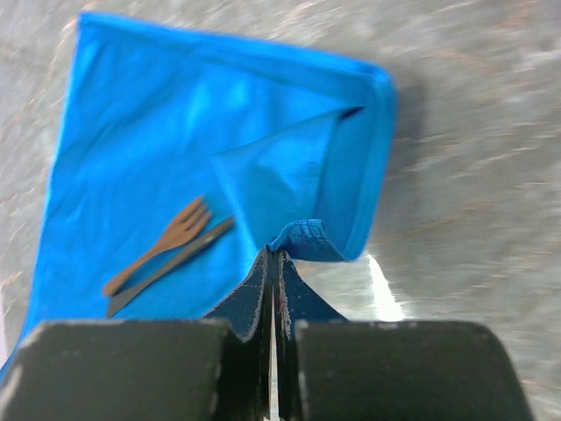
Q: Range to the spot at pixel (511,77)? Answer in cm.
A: 15.9 centimeters
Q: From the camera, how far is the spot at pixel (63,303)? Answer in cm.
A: 37.9 centimeters
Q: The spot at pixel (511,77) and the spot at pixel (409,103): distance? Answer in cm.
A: 4.6 centimeters
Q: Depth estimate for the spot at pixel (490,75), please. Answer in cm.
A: 16.3 centimeters
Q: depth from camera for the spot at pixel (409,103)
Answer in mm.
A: 183 millimeters
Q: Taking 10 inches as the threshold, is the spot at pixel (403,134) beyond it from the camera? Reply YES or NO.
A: NO
